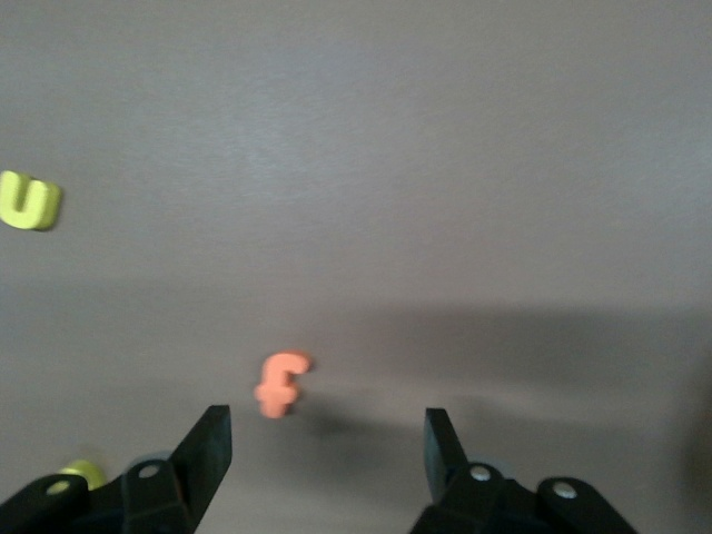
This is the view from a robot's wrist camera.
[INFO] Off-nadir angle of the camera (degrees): 8
